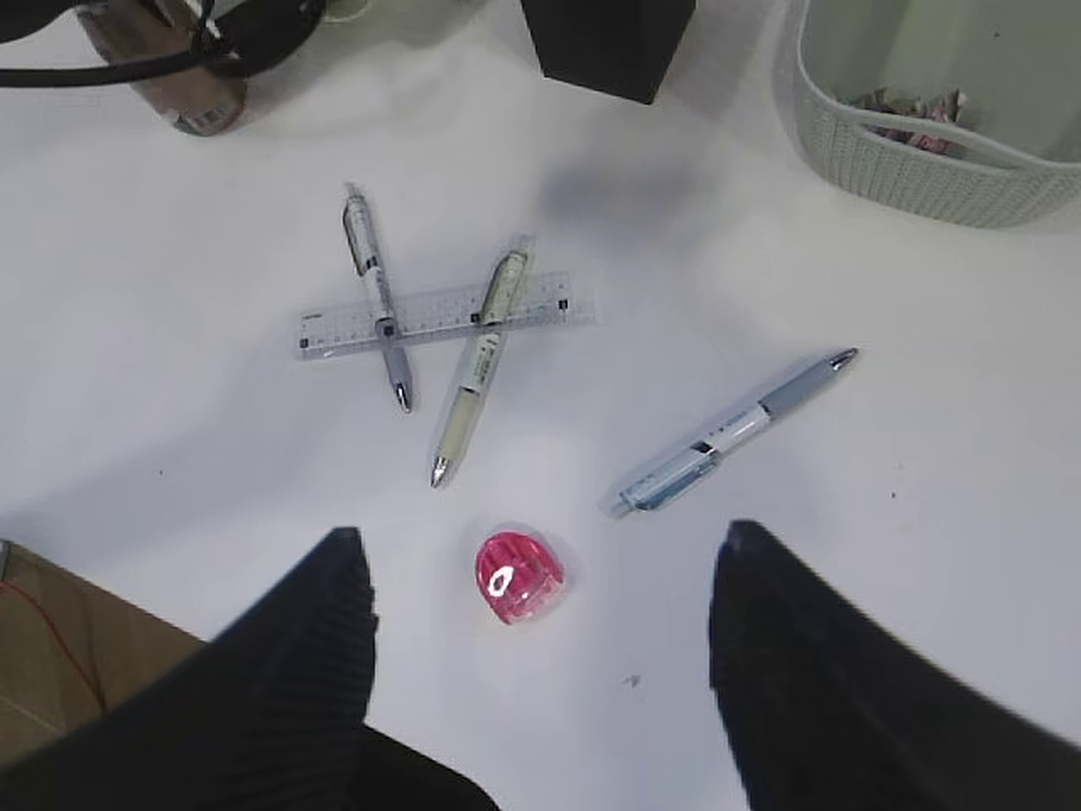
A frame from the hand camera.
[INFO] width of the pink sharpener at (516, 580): 4 centimetres
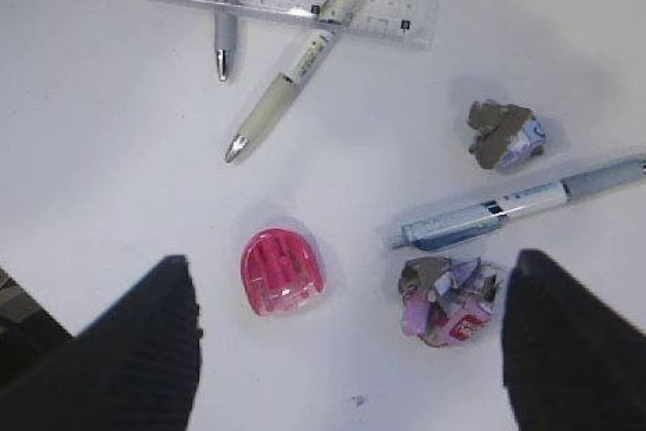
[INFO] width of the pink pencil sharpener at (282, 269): 4 centimetres
